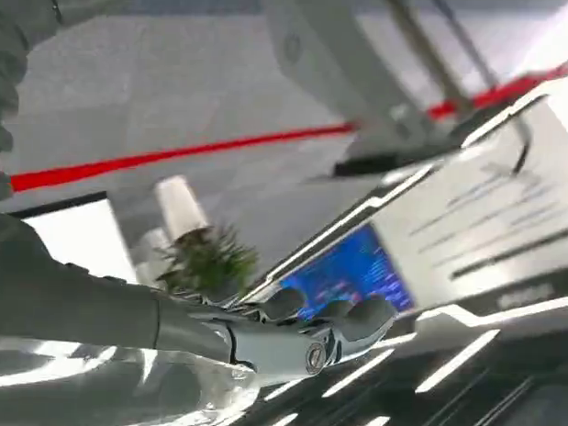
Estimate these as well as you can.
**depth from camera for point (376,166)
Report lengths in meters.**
Approximately 1.005m.

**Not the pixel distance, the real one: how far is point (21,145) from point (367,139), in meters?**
Approximately 1.572m.

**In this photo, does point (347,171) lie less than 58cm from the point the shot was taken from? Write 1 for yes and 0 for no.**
0

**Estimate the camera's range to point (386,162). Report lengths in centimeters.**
Approximately 101.2cm.

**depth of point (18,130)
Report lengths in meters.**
Approximately 1.669m.

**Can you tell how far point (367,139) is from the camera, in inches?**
Approximately 41.5in.

